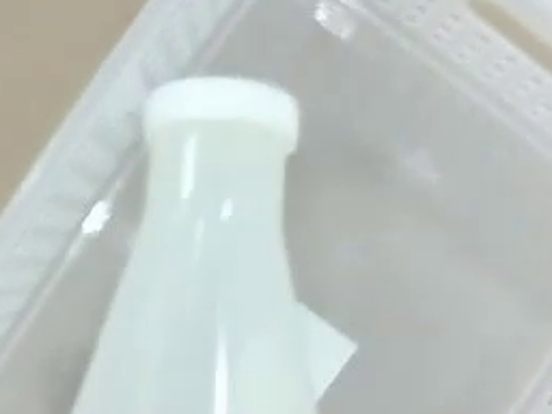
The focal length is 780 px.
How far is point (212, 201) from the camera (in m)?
0.24
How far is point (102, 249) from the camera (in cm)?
29.4
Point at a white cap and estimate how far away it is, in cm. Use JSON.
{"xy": [195, 100], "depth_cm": 23.6}
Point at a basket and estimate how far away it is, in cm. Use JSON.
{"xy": [531, 246], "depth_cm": 29.2}
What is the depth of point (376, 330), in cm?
29.5
